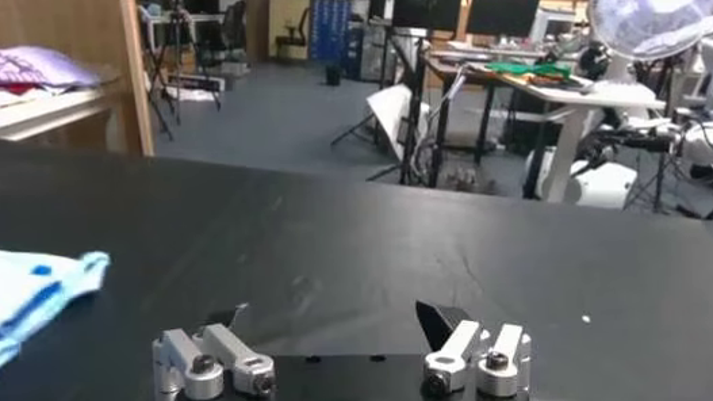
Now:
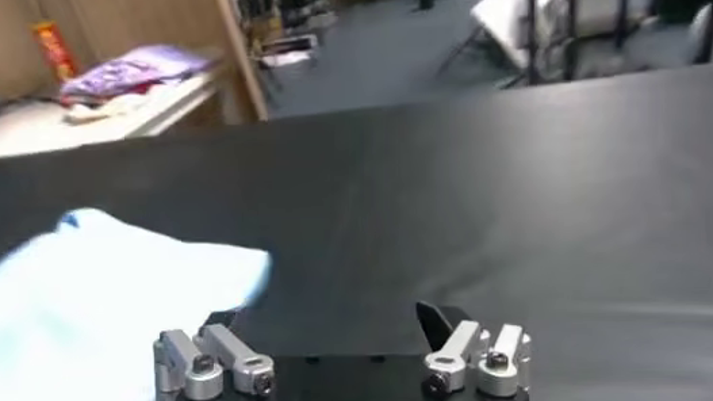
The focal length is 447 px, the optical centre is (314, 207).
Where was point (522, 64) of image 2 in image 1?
[400, 156]
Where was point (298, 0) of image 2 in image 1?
[216, 43]
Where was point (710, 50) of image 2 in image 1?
[536, 181]
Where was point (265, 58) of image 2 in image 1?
[169, 89]
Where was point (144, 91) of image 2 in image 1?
[19, 92]
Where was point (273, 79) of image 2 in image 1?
[173, 111]
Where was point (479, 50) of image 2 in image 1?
[368, 135]
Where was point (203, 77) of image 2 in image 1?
[90, 94]
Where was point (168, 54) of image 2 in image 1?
[57, 61]
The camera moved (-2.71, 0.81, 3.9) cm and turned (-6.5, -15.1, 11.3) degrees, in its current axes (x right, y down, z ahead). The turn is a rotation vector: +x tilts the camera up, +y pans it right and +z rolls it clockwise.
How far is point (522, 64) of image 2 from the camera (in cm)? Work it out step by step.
Same point in image 1: (400, 156)
Lens distortion: small
Corrected for the turn = (400, 156) rotated by (6.5, 15.1, -11.3) degrees = (516, 66)
Parallax in x = 516 - 522 = -6 px, too small to triangulate
Depth by eye ~ 279.5 cm
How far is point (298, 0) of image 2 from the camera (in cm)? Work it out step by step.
Same point in image 1: (216, 43)
Lens distortion: small
Corrected for the turn = (216, 43) rotated by (6.5, 15.1, -11.3) degrees = (297, 1)
Parallax in x = 297 - 298 = -1 px, too small to triangulate
Depth by eye ~ 558.9 cm
